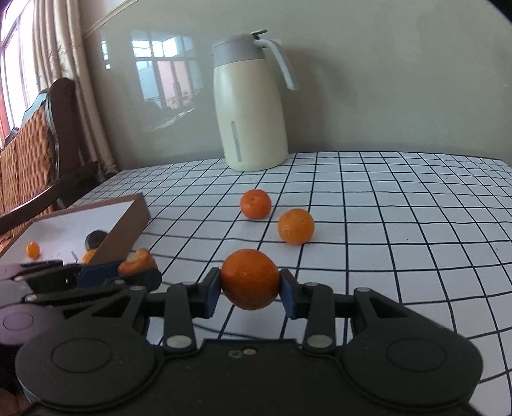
<question>If a push sent the orange at column 249, row 276 sliding toward the dark round fruit at column 95, row 239, which direction would it head from the camera's viewpoint, left or right?</question>
<answer>left</answer>
<question>To centre the dark round fruit at column 95, row 239 by extending the frame, which side should I extend, left or right?</question>
<answer>left</answer>
<question>Would the orange at column 249, row 276 need a longer hook than the cream thermos jug at column 248, row 100 to pull it in to the camera?</question>
<answer>no</answer>
<question>Suppose a cable pulls the orange at column 249, row 276 and the cream thermos jug at column 248, row 100 toward the lens at the same speed. Does the orange at column 249, row 276 arrive first?</question>
<answer>yes</answer>
